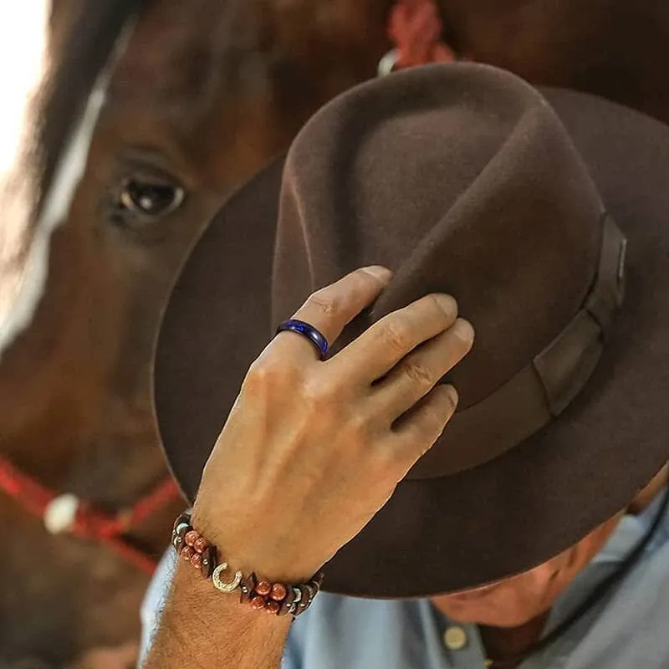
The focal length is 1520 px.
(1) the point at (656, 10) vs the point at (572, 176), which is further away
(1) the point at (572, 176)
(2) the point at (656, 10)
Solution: (2)
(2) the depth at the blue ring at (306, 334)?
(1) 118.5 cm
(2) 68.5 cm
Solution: (2)
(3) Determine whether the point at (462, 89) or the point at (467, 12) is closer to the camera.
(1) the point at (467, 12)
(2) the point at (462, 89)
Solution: (2)
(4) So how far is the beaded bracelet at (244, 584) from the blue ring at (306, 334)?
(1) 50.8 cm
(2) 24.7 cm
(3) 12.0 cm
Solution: (3)
